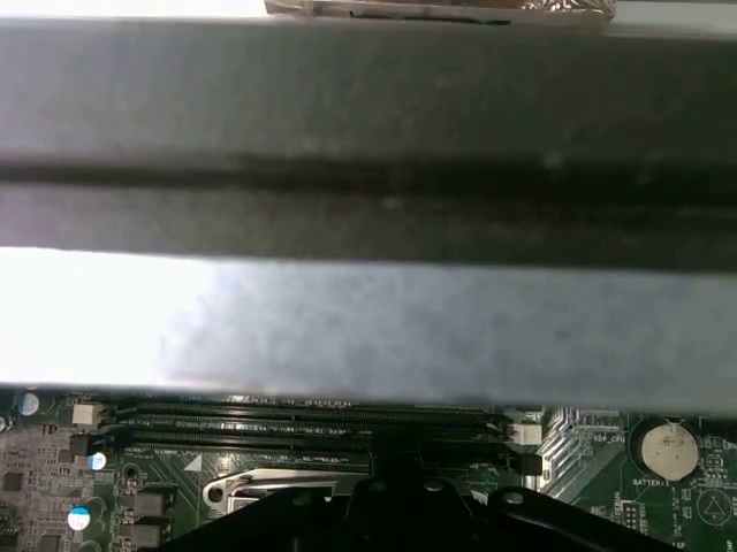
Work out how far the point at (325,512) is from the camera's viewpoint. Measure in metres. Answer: 0.105
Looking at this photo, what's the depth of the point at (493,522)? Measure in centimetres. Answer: 10.5
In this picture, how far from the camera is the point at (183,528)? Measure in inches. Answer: 6.4
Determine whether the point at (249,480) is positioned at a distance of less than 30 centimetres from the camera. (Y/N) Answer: Y
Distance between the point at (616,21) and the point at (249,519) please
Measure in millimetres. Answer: 247
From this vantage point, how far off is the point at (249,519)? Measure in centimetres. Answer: 9.7
